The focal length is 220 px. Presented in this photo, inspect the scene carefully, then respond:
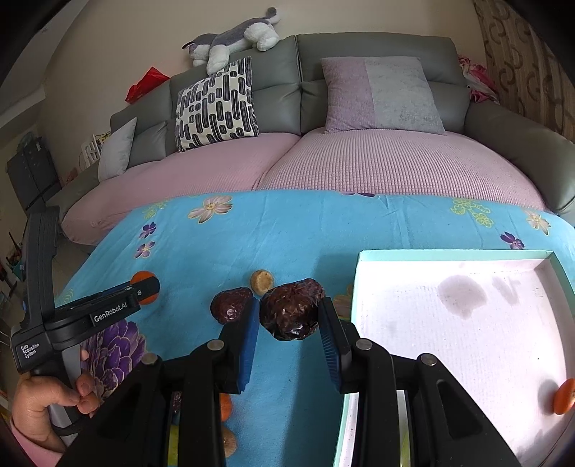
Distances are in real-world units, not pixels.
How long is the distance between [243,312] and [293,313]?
0.089 feet

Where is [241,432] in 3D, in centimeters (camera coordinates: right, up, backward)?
(-3.4, -13.9, -11.9)

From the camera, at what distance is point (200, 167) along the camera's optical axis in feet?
1.932

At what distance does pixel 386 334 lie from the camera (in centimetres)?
15.9

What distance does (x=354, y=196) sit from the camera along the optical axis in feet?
1.059

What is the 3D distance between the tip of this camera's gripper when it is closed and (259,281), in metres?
0.088

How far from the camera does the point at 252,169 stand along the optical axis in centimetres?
54.4

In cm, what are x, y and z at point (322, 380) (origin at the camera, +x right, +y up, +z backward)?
(2.8, -10.2, -14.5)

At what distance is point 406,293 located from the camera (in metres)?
0.182

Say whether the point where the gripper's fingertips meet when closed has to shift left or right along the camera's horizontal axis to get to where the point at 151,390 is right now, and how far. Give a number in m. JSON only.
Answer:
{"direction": "left", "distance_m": 0.046}

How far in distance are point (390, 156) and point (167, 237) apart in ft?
1.537

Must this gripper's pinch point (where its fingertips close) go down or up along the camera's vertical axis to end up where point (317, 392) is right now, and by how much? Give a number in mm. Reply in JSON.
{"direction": "down", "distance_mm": 72}

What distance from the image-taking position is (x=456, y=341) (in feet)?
0.435

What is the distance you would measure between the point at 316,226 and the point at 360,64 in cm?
70.6

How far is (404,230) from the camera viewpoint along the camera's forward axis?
0.246 m

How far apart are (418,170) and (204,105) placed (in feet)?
2.641

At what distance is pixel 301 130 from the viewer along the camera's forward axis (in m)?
0.843

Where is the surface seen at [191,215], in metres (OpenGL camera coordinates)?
(-0.171, 0.057, -0.368)

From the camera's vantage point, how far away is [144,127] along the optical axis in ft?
3.413

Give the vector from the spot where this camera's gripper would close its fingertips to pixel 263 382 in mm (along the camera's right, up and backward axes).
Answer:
(-19, -70, -22)

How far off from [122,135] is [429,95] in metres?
1.604

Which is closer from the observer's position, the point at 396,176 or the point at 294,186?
the point at 396,176

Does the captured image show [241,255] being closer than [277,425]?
No

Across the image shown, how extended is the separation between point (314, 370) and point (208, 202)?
33.9 cm

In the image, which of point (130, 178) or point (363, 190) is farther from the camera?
point (130, 178)

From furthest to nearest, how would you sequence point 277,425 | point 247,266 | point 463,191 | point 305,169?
point 305,169 > point 463,191 > point 247,266 > point 277,425

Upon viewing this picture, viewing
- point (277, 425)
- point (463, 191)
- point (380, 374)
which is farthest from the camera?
point (463, 191)
